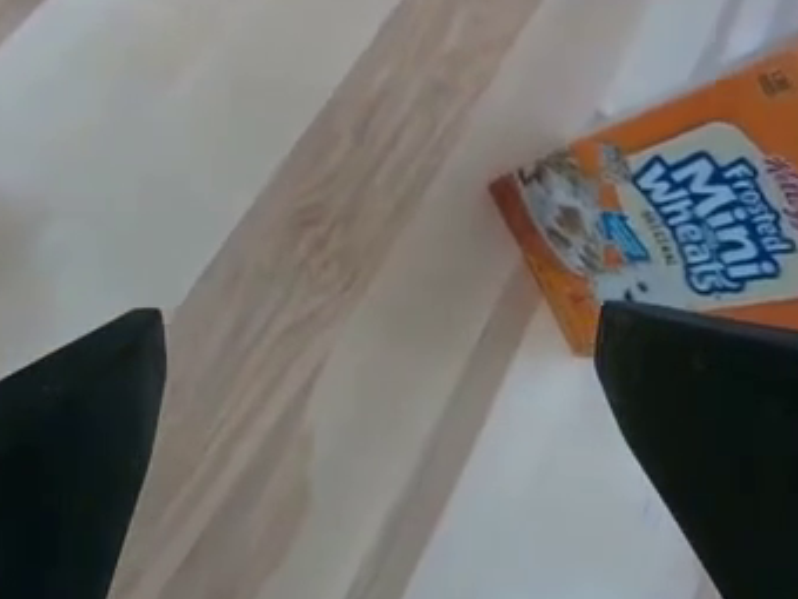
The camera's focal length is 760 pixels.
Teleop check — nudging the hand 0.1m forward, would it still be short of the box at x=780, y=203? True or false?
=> false
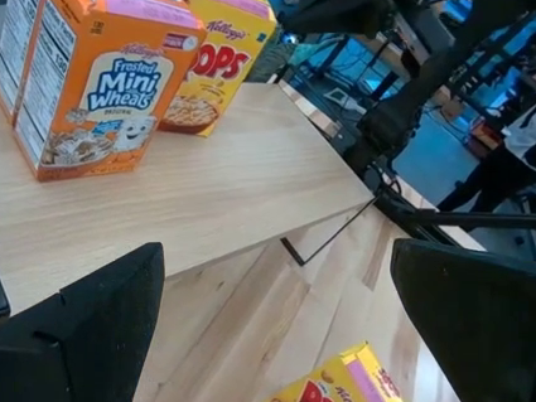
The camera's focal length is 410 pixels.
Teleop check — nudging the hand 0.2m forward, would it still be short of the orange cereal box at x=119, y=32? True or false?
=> false
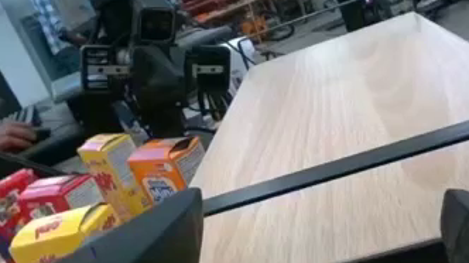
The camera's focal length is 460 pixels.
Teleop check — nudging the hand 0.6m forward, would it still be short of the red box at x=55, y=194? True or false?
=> false
